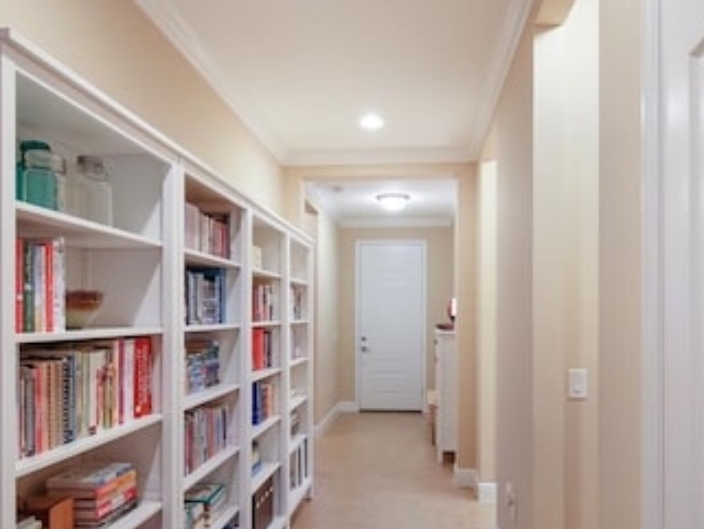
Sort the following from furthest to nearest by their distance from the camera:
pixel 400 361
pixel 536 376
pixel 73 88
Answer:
pixel 400 361 > pixel 536 376 > pixel 73 88

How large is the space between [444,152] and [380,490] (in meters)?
2.71

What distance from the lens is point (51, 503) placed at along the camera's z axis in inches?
60.3

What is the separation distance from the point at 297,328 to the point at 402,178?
1.64 m

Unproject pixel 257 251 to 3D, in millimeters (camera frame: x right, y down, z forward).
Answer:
(-519, -61, 3279)

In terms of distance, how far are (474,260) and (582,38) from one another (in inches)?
93.4

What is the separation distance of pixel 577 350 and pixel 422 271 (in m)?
5.47

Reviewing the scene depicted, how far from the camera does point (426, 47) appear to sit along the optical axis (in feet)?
10.1

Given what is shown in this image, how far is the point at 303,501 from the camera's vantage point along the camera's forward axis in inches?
159

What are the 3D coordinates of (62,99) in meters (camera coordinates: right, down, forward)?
(-0.66, -0.37, 1.39)

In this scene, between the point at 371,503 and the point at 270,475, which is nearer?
the point at 270,475

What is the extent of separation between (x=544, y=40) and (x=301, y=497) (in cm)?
309

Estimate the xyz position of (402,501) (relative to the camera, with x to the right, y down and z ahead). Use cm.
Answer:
(37, 174, 415)

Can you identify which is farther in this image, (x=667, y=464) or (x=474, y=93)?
(x=474, y=93)

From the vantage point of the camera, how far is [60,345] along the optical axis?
5.63 ft

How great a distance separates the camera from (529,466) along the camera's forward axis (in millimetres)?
2387

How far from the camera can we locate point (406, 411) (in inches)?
305

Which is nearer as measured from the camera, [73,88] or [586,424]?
[73,88]

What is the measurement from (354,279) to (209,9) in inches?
213

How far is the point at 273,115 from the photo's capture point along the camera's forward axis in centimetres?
413

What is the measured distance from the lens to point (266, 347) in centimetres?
336

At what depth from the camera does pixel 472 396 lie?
4.60m

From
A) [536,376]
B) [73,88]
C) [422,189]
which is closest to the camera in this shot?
[73,88]
